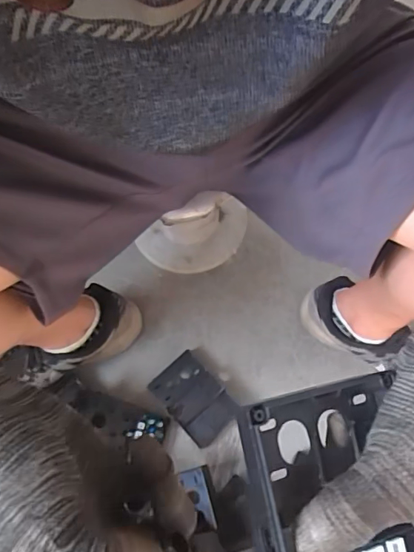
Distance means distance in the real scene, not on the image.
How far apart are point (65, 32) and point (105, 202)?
191mm

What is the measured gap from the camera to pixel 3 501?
18.8 cm

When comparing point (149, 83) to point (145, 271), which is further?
point (145, 271)

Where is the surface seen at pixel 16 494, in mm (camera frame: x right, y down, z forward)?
(-74, 85, 189)

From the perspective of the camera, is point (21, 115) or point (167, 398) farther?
point (167, 398)

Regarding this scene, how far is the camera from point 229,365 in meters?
0.754

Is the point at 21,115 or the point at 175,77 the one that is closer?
the point at 175,77

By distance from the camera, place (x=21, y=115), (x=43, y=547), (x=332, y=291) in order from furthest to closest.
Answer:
1. (x=332, y=291)
2. (x=21, y=115)
3. (x=43, y=547)

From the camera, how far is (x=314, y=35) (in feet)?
0.944

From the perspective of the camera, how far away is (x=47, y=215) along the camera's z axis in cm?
43.6

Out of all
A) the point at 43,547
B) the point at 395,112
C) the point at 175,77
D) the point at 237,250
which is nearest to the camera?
the point at 43,547

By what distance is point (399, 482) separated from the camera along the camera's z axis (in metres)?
0.209

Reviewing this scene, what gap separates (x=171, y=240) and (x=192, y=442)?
12.97 inches

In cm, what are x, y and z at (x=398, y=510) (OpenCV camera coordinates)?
(8.5, 10.4, 21.0)

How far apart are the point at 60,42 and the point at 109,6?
0.047 metres

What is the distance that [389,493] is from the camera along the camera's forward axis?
0.683ft

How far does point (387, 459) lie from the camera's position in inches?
8.38

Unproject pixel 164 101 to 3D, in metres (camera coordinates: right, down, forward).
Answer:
(-0.031, -0.124, 0.344)

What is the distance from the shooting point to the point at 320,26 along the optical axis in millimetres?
282

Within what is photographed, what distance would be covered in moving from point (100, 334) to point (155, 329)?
11.0cm

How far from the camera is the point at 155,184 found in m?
0.478

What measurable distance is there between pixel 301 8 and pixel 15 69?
0.173m

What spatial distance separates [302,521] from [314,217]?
30.9 cm
